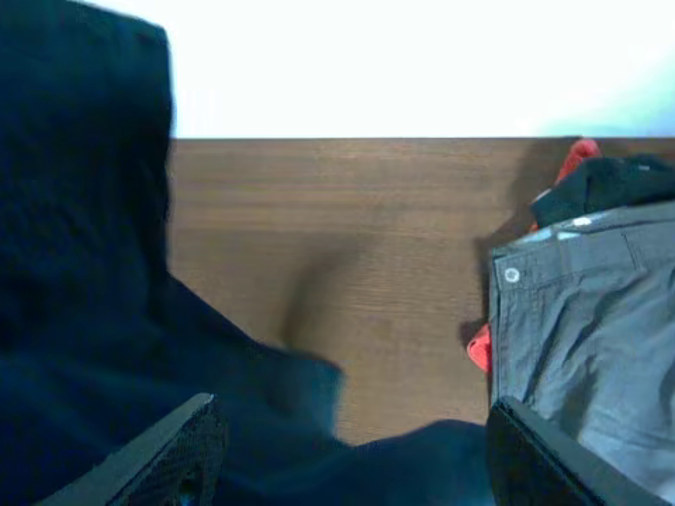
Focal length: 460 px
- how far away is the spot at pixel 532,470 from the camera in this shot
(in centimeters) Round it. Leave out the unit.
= 7
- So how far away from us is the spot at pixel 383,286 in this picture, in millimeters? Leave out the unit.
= 538
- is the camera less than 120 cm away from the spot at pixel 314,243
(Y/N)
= Y
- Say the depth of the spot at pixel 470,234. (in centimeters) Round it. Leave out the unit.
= 54
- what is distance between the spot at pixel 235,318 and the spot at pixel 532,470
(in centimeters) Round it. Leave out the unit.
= 51
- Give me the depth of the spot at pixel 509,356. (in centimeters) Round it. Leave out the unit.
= 45
